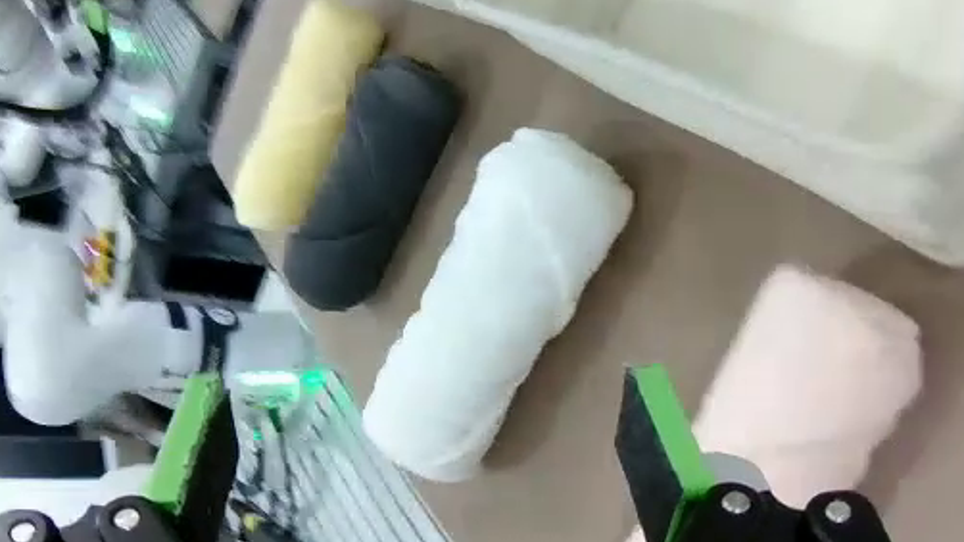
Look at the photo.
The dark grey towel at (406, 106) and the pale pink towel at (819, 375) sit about 34.4 cm from each other.
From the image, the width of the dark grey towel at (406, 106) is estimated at 7.0 cm.
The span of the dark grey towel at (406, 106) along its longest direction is 20.5 cm.
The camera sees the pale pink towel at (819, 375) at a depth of 21.7 cm.
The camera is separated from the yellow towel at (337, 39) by 59.9 cm.
